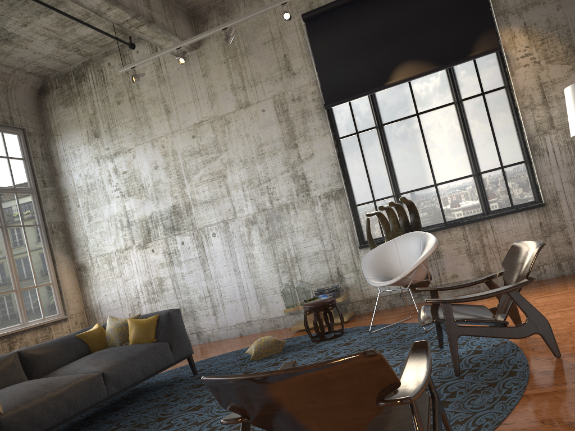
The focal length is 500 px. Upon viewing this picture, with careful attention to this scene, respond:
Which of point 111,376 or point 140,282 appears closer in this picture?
point 111,376

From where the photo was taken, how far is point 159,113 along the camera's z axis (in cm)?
832

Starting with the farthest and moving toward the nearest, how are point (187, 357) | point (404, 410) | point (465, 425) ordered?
point (187, 357), point (465, 425), point (404, 410)

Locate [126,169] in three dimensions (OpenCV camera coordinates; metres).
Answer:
(-2.79, -1.07, 8.60)

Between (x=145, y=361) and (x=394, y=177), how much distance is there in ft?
13.9

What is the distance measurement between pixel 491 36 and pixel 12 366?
6.80 metres

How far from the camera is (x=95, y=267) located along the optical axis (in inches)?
351

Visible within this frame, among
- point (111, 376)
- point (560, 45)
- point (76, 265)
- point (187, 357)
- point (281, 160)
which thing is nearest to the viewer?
point (111, 376)

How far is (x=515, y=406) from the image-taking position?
2853 millimetres

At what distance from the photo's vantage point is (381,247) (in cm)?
610

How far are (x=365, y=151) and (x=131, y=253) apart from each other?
4.36 m

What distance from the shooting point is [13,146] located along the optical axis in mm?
8519

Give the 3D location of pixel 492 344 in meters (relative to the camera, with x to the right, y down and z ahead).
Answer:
(1.71, 0.95, 4.16)

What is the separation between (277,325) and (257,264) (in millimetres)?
1018

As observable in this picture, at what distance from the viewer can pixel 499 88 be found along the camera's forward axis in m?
6.69

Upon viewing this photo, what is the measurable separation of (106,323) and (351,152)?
4120 millimetres

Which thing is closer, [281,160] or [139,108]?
[281,160]

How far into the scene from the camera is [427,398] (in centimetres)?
225

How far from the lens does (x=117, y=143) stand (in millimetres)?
8632

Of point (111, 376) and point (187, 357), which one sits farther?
point (187, 357)

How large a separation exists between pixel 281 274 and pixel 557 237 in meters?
3.87

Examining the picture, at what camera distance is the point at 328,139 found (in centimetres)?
739

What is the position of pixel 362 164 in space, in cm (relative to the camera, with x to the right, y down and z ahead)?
(111, -99, 735)
